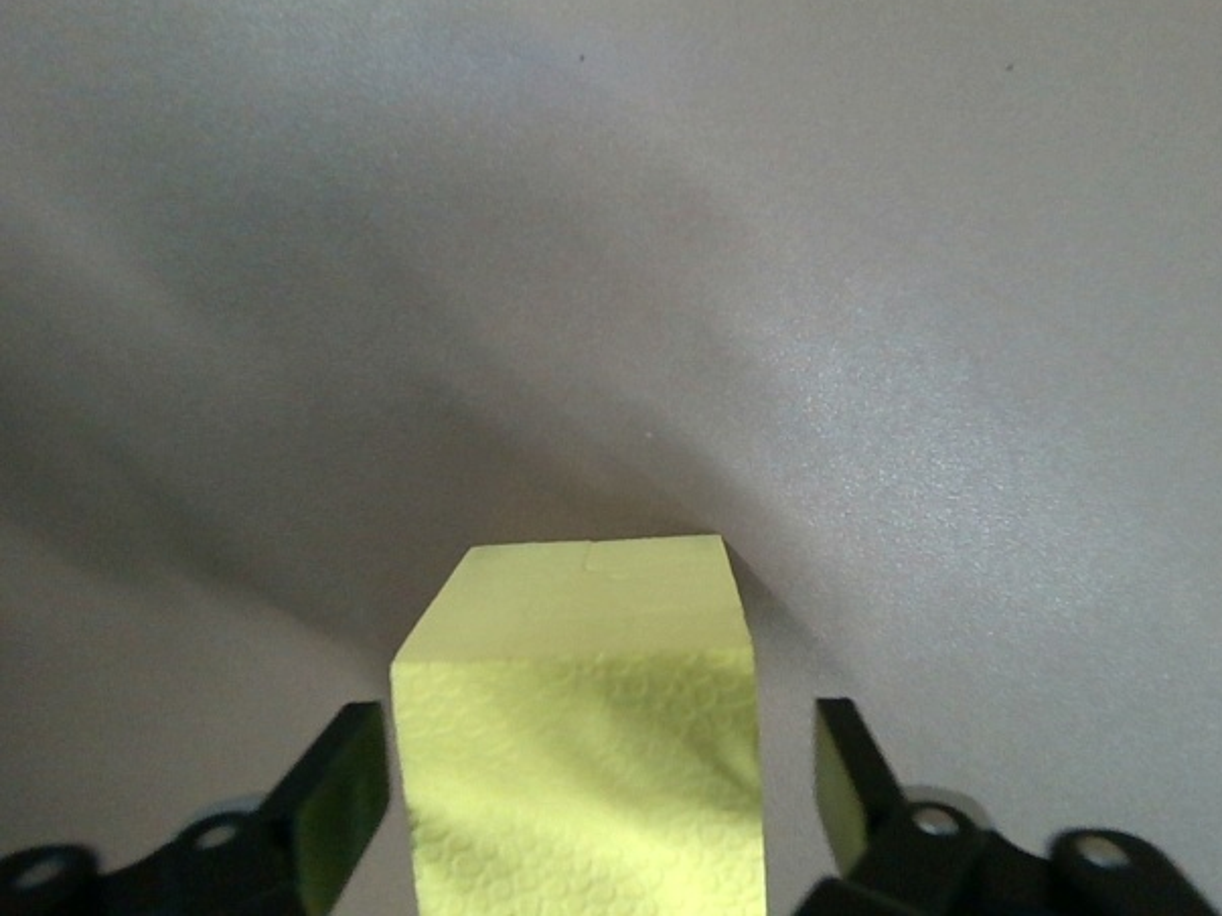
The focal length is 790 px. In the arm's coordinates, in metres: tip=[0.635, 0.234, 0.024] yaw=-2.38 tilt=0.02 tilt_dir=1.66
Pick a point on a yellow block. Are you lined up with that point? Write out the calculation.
Yellow block: at (586, 734)
Spot straight below the gripper: (601, 718)
Offset right in the picture ≈ 0.000 m
Offset up in the picture ≈ 0.018 m, after correcting for the viewing angle (in raw pixels, the point is below the landing spot)
Picture right, in the arm's axes = (cos(yaw), sin(yaw)) = (cos(-2.38), sin(-2.38)) = (-0.724, -0.690)
Picture up, in the arm's axes = (-sin(yaw), cos(yaw)) = (0.690, -0.724)
Move = offset right × picture right + offset up × picture up = 0.000 × (-0.724, -0.690) + 0.018 × (0.690, -0.724) = (0.012, -0.013) m
New position = tip + move = (0.635, 0.234) + (0.012, -0.013) = (0.647, 0.221) m
Length of the move = √(0.012² + (-0.013)²) = 0.018 m
Lined up (within 0.02 m)? 0.018 < 0.02, so yes
